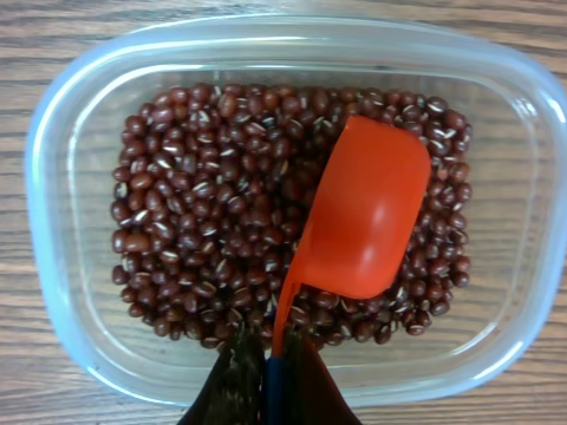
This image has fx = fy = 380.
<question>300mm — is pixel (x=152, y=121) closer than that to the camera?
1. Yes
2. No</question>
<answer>1.</answer>
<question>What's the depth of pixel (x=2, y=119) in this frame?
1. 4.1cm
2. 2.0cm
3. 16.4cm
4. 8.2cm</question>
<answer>3.</answer>
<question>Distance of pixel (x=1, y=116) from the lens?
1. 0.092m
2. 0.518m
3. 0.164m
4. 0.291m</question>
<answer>3.</answer>
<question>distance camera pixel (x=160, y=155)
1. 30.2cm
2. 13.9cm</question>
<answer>2.</answer>
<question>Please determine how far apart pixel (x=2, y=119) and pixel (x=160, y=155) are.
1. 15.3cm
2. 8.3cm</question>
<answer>2.</answer>
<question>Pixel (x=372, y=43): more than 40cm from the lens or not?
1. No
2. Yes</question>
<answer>1.</answer>
